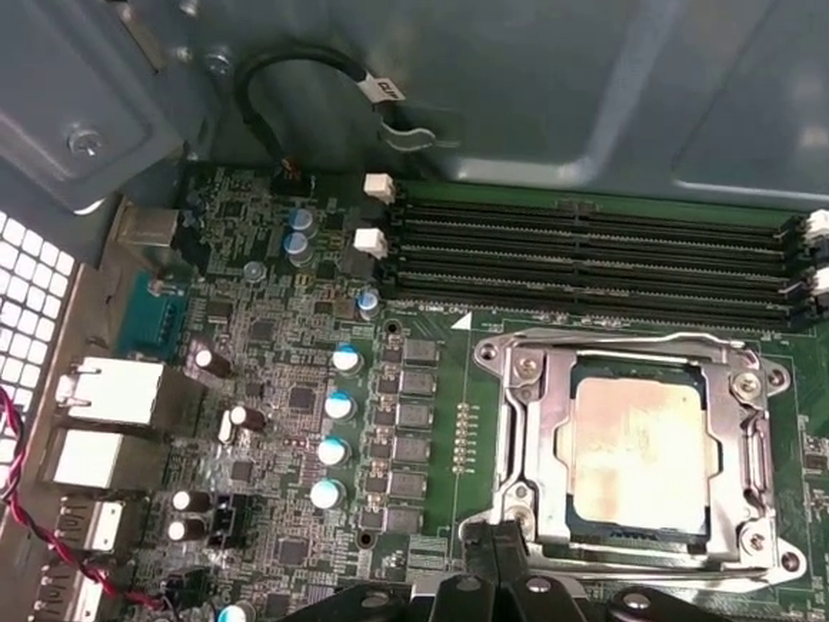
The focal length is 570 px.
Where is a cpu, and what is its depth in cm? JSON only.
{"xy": [636, 446], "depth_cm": 16.9}
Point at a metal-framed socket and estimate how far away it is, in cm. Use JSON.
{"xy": [520, 435], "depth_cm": 17.3}
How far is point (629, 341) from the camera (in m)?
0.182
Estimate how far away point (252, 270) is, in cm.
19.3
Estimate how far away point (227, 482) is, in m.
0.173
